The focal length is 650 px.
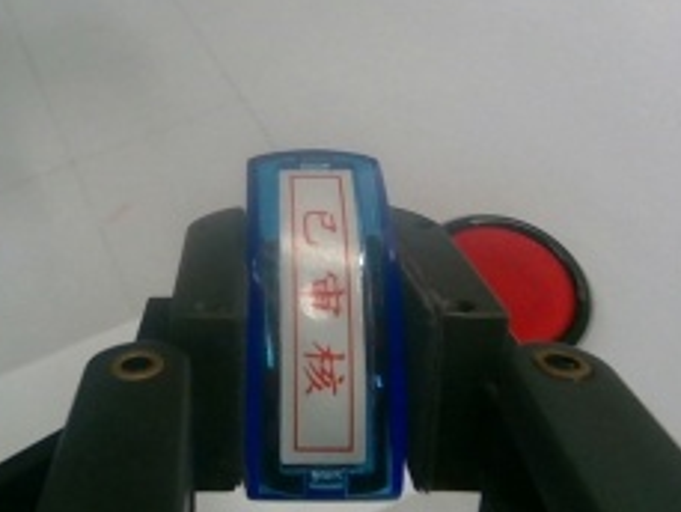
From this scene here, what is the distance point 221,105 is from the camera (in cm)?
32.5

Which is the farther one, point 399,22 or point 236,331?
point 399,22

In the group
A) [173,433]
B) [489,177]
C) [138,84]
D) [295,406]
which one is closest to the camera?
[173,433]

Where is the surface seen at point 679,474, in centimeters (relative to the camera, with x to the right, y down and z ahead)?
(2.9, 1.9, 6.1)

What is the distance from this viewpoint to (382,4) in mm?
375

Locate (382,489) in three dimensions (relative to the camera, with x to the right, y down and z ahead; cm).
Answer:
(0.5, 3.1, 8.9)

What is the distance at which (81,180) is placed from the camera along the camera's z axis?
0.295 metres

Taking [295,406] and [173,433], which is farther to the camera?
[295,406]

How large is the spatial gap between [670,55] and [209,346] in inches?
14.11

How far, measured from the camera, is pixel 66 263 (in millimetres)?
270

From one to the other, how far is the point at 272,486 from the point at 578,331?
19.0cm

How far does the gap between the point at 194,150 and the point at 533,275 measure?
0.534 ft

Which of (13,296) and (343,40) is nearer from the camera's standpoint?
(13,296)

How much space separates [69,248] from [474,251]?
0.173 meters

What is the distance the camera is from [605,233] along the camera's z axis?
11.53 inches

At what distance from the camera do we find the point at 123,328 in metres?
0.254

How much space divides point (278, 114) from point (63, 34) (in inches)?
5.64

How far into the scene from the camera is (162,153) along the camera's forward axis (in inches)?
12.05

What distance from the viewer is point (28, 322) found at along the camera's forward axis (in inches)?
9.96

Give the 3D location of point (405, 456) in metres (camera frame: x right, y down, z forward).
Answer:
(0.008, 0.027, 0.090)

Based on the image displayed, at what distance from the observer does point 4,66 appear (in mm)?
334

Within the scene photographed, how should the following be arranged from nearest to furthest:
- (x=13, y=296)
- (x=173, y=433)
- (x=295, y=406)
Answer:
1. (x=173, y=433)
2. (x=295, y=406)
3. (x=13, y=296)

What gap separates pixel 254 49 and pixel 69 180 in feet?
0.414
